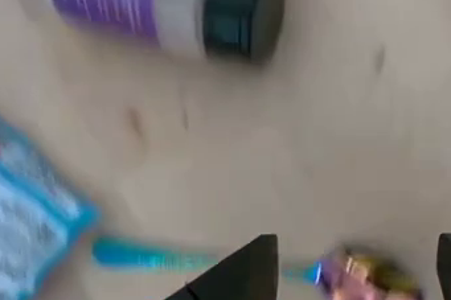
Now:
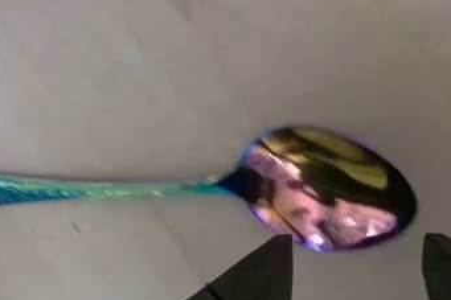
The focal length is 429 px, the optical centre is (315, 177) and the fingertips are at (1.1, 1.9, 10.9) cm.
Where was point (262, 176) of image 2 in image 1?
[335, 273]
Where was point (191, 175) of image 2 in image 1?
[290, 265]
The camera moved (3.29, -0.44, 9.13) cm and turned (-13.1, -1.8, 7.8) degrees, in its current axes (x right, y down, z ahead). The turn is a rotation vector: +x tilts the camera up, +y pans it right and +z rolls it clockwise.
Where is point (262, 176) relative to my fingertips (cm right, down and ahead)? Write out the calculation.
Match in image 1: (335, 273)
Lens distortion: small
With the camera's turn undone = (335, 273) rotated by (13.1, 1.8, -7.8) degrees = (354, 169)
Parallax in x = 354 - 262 = 92 px
Pixels from centre = 354 - 315 = 39 px
Depth = (focal length · move right - pixels from centre · move ahead) / parallax = (429 · 3.29 - 39 · 9.13) / 92 = (1411.41 - 356.07) / 92 = 1055.34 / 92 = 11.5 cm
Right of the camera = (x - centre x) · depth / focal length = (262 - 315) · 11.5 / 429 = -1.4 cm
Down from the camera = (y - centre y) · depth / focal length = (176 - 177) · 11.5 / 429 = 0.0 cm
Offset = (right, down, depth) - fingertips = (-1.4, 0.0, 11.5) - (1.1, 1.9, 10.9) = (-2.5, -1.9, 0.6) cm
Would closing now pinch that exact spot? maybe
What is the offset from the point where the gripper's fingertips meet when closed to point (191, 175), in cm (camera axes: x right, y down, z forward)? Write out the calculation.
Match in image 1: (290, 265)
Lens distortion: small
With the camera's turn undone = (290, 265) rotated by (13.1, 1.8, -7.8) degrees = (309, 168)
Parallax in x = 309 - 191 = 118 px
Pixels from centre = 309 - 315 = -6 px
Depth = (focal length · move right - pixels from centre · move ahead) / parallax = (429 · 3.29 - (-6) · 9.13) / 118 = (1411.41 - (-54.78)) / 118 = 1466.19 / 118 = 12.4 cm
Right of the camera = (x - centre x) · depth / focal length = (191 - 315) · 12.4 / 429 = -3.6 cm
Down from the camera = (y - centre y) · depth / focal length = (175 - 177) · 12.4 / 429 = -0.1 cm
Offset = (right, down, depth) - fingertips = (-3.6, -0.1, 12.4) - (1.1, 1.9, 10.9) = (-4.7, -2.0, 1.5) cm
Would closing now pinch that exact spot? no
